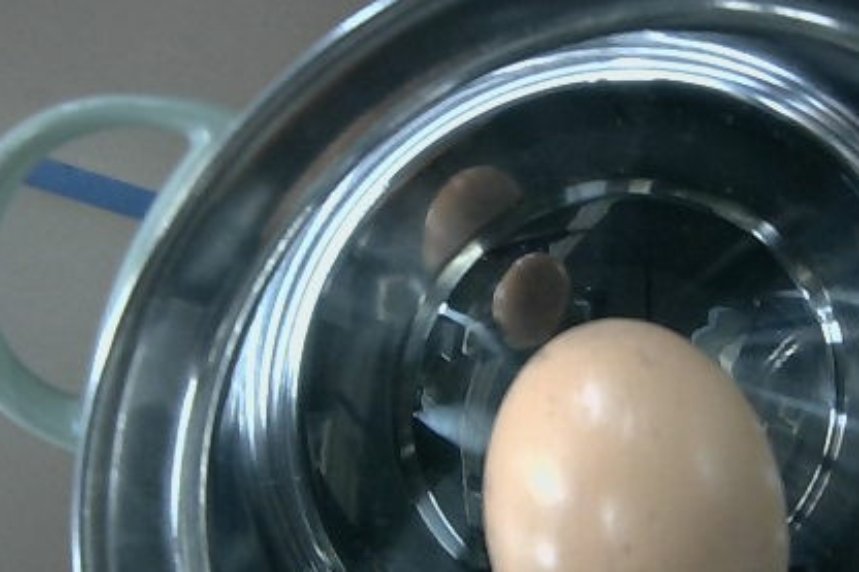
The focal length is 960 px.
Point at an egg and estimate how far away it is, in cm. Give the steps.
Pixel: (632, 486)
Endpoints: (484, 523), (785, 523)
Apparent span = 785 - 484 = 301 px
Actual span ≈ 4.3 cm
Depth = focal length * actual span / apparent span = 960 * 4.3 / 301 = 13.7 cm
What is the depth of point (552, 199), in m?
0.251
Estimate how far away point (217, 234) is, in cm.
15.6
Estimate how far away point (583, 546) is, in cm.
12.6
